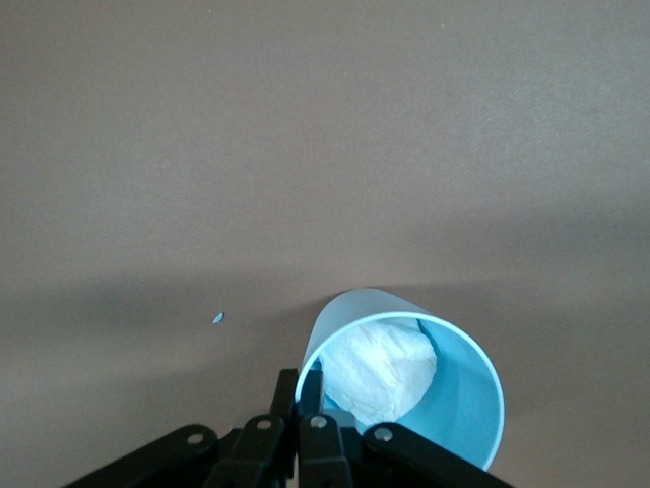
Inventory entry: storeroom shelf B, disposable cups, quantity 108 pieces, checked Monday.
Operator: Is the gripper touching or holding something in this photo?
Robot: Yes, the gripper is at the rim of a container and seems to be holding it.
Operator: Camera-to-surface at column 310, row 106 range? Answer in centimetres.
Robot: 20.3 cm from the camera.
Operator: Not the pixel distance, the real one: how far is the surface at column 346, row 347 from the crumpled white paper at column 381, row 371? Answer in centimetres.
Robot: That's roughly 2.0 cm.
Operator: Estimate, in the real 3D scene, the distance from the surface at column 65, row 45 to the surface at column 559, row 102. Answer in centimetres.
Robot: Roughly 26.1 cm in a straight line.
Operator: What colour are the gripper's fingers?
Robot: The gripper's fingers are black.
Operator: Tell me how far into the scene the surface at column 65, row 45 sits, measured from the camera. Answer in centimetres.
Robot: Estimated at 21.1 cm.
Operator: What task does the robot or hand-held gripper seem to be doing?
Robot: It seems to be gripping a cup by its rim, perhaps to lift, move or tip it.
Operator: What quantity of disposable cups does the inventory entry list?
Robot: The entry lists 108 pieces.
